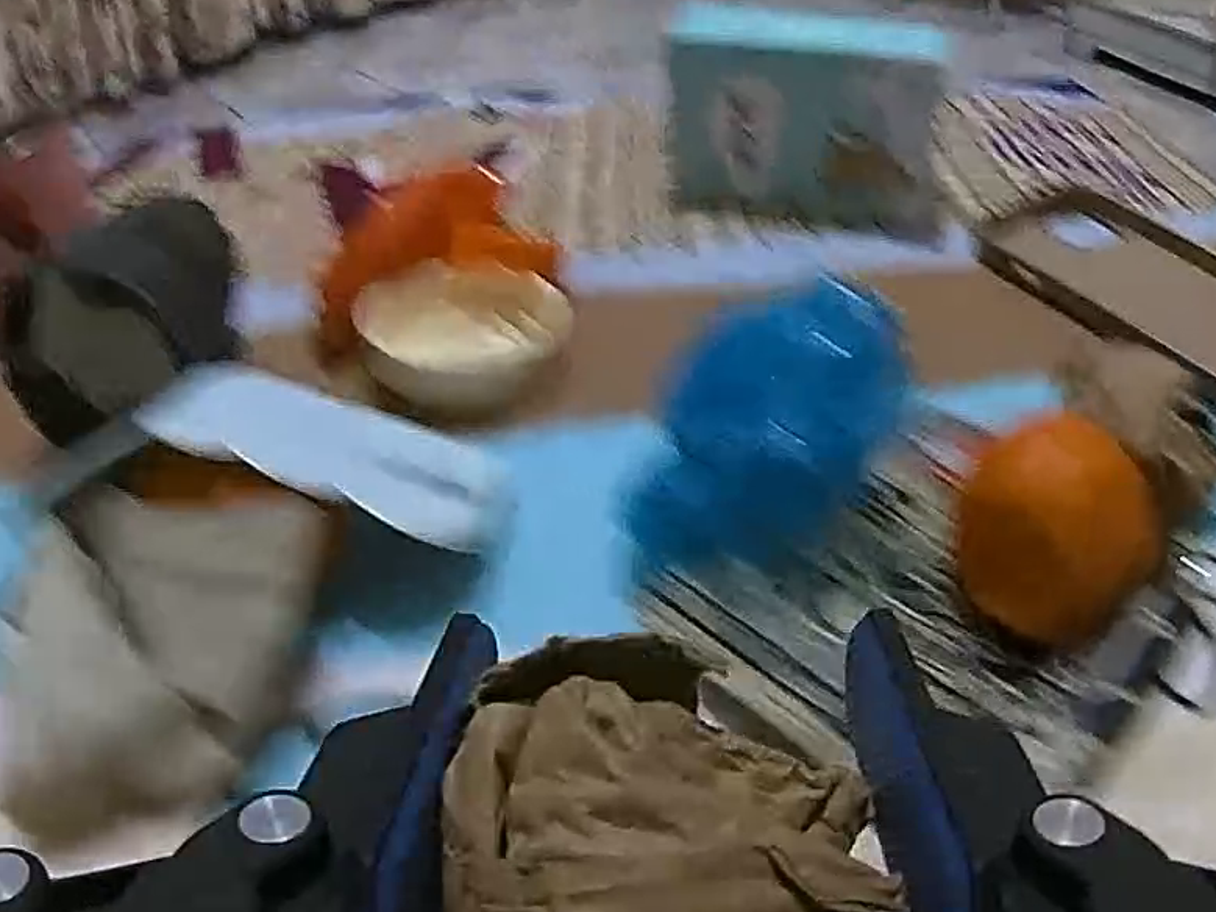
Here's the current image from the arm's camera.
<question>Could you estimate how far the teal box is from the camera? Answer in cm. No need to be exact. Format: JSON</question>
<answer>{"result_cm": 36}</answer>
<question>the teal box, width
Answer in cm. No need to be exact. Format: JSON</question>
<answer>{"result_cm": 10}</answer>
